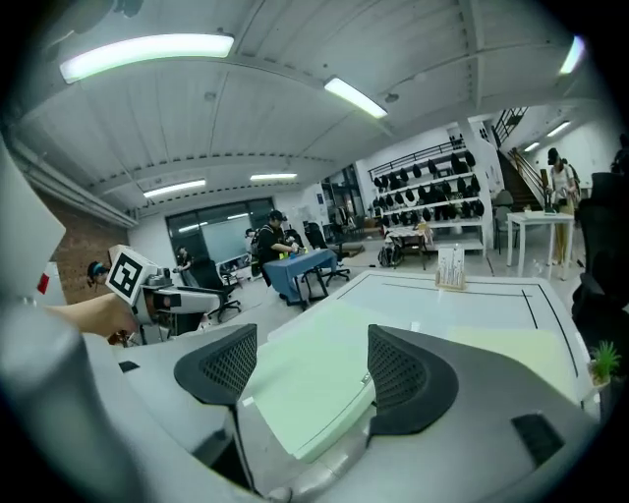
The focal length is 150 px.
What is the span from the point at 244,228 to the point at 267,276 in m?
3.145

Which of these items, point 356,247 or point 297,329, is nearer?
point 297,329

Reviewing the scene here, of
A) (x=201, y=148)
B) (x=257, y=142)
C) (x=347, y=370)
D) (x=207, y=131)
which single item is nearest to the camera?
(x=347, y=370)

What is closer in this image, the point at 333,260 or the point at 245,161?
the point at 333,260

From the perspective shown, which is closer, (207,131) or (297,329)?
(297,329)

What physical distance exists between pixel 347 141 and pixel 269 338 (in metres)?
3.886

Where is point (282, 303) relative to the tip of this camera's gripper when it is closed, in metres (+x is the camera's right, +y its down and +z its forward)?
(-0.477, 0.798, 2.282)

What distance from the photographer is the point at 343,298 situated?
1.876 ft

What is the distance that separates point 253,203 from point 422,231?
15.639ft

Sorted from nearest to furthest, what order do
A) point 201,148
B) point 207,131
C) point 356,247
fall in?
point 207,131 < point 201,148 < point 356,247

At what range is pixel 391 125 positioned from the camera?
2386 millimetres

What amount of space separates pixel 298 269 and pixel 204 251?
374.6cm

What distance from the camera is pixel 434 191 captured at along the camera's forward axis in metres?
2.093

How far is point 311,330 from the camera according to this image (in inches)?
16.67

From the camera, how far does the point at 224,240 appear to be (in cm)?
424.1

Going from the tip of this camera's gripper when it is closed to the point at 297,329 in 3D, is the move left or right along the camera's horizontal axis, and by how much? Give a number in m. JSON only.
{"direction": "left", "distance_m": 0.038}

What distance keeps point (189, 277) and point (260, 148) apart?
3.342m

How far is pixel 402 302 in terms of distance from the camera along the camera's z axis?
436 millimetres

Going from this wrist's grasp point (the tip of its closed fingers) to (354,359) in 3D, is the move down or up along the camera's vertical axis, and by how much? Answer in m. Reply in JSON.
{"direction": "down", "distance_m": 0.189}

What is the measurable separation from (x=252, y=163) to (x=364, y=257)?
332.7cm

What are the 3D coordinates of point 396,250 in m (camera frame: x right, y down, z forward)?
(1.544, -0.040, 2.489)

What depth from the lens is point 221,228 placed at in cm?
418.4

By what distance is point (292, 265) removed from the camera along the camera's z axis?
1626 millimetres

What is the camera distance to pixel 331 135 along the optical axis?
100.20 inches

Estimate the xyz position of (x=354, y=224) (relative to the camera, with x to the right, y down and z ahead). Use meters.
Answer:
(1.389, -0.904, 4.688)

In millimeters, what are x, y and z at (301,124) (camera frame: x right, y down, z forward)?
(-174, -2161, 2050)

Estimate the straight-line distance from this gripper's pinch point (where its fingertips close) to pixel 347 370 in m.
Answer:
0.264
